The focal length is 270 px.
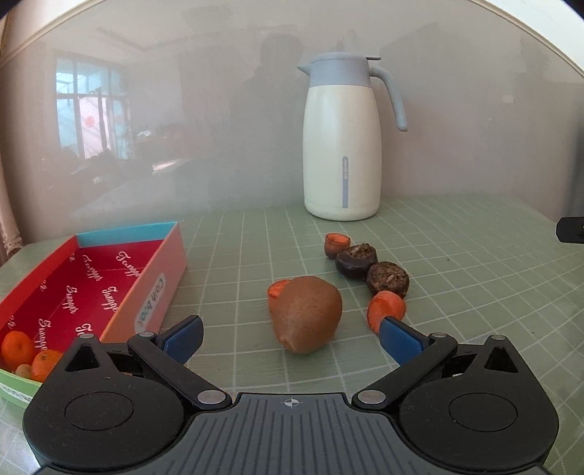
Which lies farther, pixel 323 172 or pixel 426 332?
pixel 323 172

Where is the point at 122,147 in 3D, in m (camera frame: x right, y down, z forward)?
(-0.332, -0.206, 0.431)

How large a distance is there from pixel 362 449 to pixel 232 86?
514 millimetres

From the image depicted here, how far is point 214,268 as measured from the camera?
0.309m

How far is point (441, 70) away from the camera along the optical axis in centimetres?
41.5

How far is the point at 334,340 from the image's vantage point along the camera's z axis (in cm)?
20.0

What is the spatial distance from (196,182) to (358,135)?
30.5 centimetres

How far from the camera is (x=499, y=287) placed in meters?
0.234

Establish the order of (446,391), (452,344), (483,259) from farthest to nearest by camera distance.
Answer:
1. (483,259)
2. (452,344)
3. (446,391)

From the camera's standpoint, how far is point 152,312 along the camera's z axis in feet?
0.666

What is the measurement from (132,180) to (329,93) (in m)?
0.399

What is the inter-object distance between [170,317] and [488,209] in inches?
22.67

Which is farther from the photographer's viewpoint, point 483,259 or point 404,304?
point 483,259

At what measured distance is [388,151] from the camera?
1.601ft

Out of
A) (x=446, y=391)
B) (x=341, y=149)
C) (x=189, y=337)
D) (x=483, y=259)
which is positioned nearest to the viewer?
(x=446, y=391)

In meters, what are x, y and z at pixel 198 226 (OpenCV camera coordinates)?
(-0.152, -0.043, 0.425)

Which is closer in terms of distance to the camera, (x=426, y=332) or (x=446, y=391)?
(x=446, y=391)

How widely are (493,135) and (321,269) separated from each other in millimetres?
581

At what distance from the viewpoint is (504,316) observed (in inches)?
7.61

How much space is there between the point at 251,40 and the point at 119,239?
401 mm

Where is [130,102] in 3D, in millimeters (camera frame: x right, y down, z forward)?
(-307, -287, 396)

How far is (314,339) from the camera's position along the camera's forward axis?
173mm

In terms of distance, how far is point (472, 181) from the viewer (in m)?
0.529
